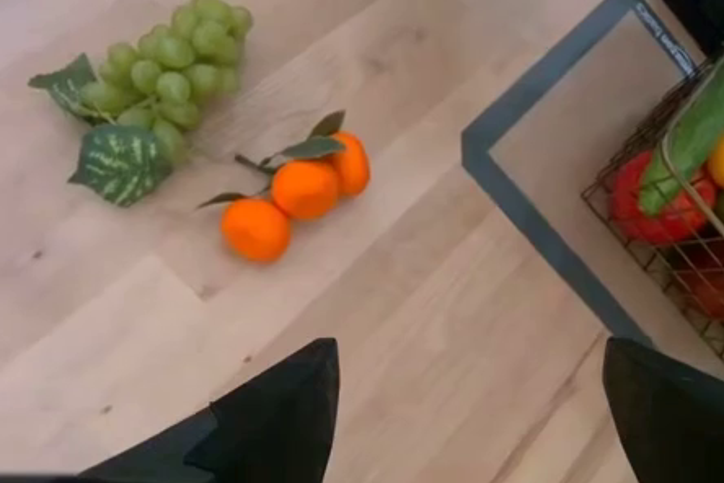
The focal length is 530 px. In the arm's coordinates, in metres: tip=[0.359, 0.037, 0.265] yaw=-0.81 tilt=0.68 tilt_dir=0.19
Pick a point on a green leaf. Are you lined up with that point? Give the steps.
Green leaf: at (121, 163)
Going straight down, the gripper lands at: (278, 375)
Error right in the image ≈ -0.101 m
Error up in the image ≈ 0.118 m
Image right, in the arm's axes = (cos(yaw), sin(yaw)) = (cos(-0.81), sin(-0.81)) = (0.689, -0.724)
Image up, in the arm's axes = (-sin(yaw), cos(yaw)) = (0.724, 0.689)
Move = error right × image right + error up × image up = -0.101 × (0.689, -0.724) + 0.118 × (0.724, 0.689) = (0.016, 0.154) m
New position = tip + move = (0.359, 0.037) + (0.016, 0.154) = (0.375, 0.191) m
Distance to move = √(0.016² + 0.154²) = 0.155 m
Lined up (within 0.02 m)? 0.155 ≥ 0.02, so no
